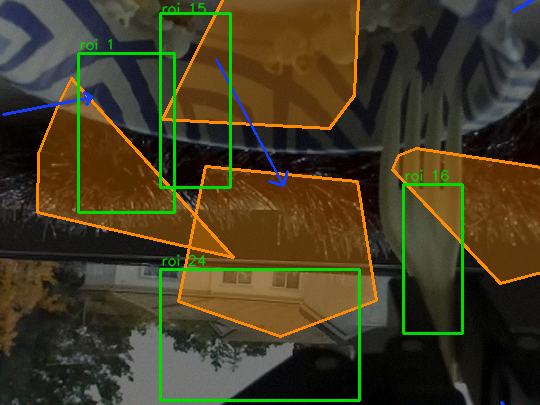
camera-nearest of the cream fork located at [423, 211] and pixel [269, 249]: The cream fork located at [423, 211]
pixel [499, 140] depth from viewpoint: 25.2 centimetres
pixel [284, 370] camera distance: 11.4 centimetres
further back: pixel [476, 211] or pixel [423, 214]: Pixel [476, 211]
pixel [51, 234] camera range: 64.8 centimetres
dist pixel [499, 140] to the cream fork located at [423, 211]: 10.1 centimetres
